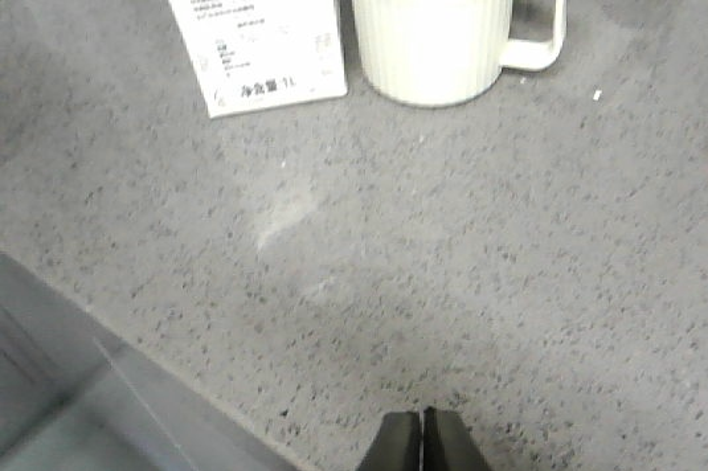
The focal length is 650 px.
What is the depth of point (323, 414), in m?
0.238
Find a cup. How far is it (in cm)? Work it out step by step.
Position in the image: (430, 52)
Edges: (360, 52), (559, 52)
Span in pixels = 559 − 360 = 199 px
Actual span ≈ 10.0 cm
Depth = focal length × actual span ÷ span in pixels = 650 × 10.0 ÷ 199 = 32.7 cm
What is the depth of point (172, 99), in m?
0.340
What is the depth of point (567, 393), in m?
0.239
